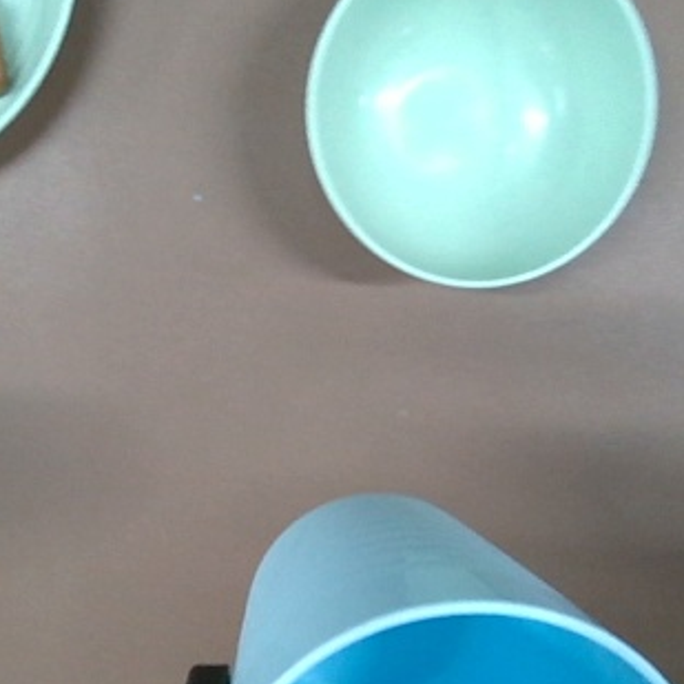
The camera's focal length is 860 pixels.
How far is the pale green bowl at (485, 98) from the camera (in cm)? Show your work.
Actual size: about 13.5 cm
Opposite edges: (306, 104), (656, 104)
Size in pixels = 656 - 306 = 350 px
Distance = focal length * actual size / size in pixels = 860 * 13.5 / 350 = 33.2 cm
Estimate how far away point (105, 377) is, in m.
0.394
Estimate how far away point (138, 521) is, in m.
0.409
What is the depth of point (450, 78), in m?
0.367
